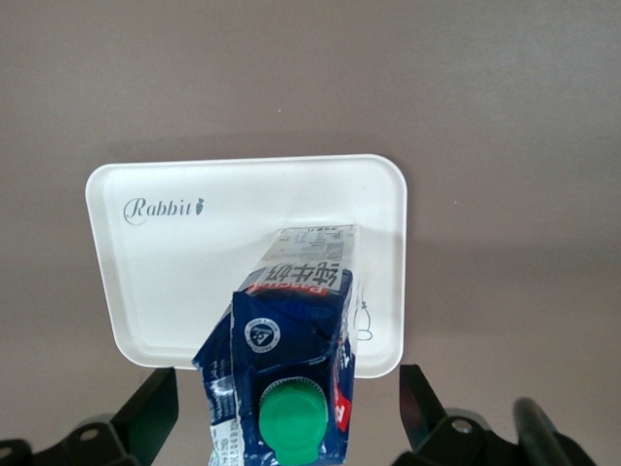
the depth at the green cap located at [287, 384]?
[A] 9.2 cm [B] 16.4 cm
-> [B] 16.4 cm
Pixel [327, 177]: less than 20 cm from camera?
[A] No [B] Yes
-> [A] No
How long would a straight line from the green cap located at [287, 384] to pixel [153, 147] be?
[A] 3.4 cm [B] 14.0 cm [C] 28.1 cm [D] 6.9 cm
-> [C] 28.1 cm
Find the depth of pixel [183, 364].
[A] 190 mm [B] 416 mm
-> [B] 416 mm
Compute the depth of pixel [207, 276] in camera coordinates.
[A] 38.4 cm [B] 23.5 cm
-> [A] 38.4 cm
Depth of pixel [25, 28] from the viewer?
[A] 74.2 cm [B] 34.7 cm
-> [B] 34.7 cm
